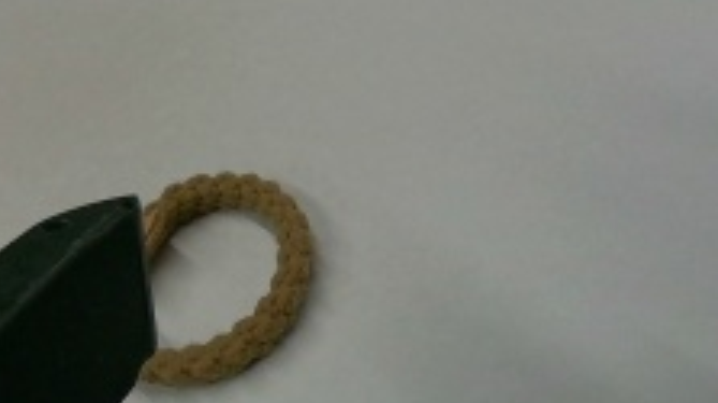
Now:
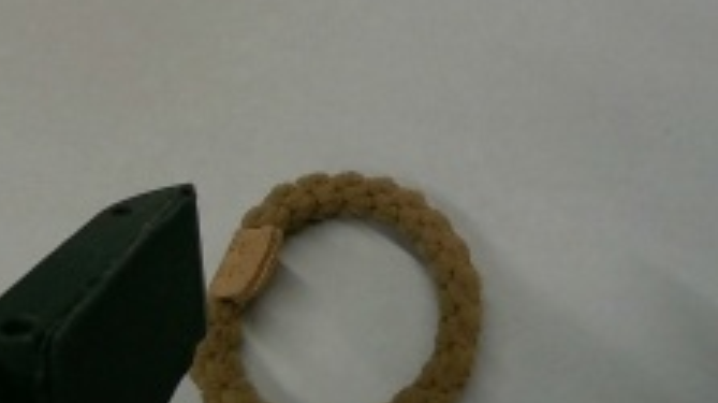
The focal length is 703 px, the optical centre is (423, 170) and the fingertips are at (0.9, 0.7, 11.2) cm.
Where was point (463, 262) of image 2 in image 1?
[300, 229]
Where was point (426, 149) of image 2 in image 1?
[293, 157]
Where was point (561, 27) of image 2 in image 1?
[408, 62]
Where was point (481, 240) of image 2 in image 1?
[322, 216]
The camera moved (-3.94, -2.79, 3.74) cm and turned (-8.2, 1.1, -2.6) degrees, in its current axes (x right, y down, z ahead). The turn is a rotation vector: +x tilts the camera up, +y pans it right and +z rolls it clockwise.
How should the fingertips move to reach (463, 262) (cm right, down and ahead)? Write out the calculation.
Same point in image 1: (300, 229)
Lens distortion: small
With the camera's turn undone = (300, 229) rotated by (8.2, -1.1, 2.6) degrees = (286, 122)
Parallax in x = 286 - 463 = -177 px
Pixels from centre = 286 - 423 = -137 px
Depth = (focal length * move right - pixels from centre * move ahead) / parallax = (703 * (-3.94) - (-137) * 3.74) / (-177) = (-2769.82 - (-512.38)) / (-177) = -2257.44 / (-177) = 12.8 cm
Right of the camera = (x - centre x) * depth / focal length = (463 - 423) * 12.8 / 703 = 0.7 cm
Down from the camera = (y - centre y) * depth / focal length = (262 - 170) * 12.8 / 703 = 1.7 cm
Offset = (right, down, depth) - fingertips = (0.7, 1.7, 12.8) - (0.9, 0.7, 11.2) = (-0.2, 1.0, 1.6) cm
Between the fingers? maybe
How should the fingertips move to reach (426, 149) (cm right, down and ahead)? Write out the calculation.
Same point in image 1: (293, 157)
Lens distortion: small
With the camera's turn undone = (293, 157) rotated by (8.2, -1.1, 2.6) degrees = (280, 49)
Parallax in x = 280 - 426 = -146 px
Pixels from centre = 280 - 423 = -143 px
Depth = (focal length * move right - pixels from centre * move ahead) / parallax = (703 * (-3.94) - (-143) * 3.74) / (-146) = (-2769.82 - (-534.82)) / (-146) = -2235 / (-146) = 15.3 cm
Right of the camera = (x - centre x) * depth / focal length = (426 - 423) * 15.3 / 703 = 0.1 cm
Down from the camera = (y - centre y) * depth / focal length = (149 - 170) * 15.3 / 703 = -0.5 cm
Offset = (right, down, depth) - fingertips = (0.1, -0.5, 15.3) - (0.9, 0.7, 11.2) = (-0.8, -1.2, 4.1) cm
Between the fingers? no
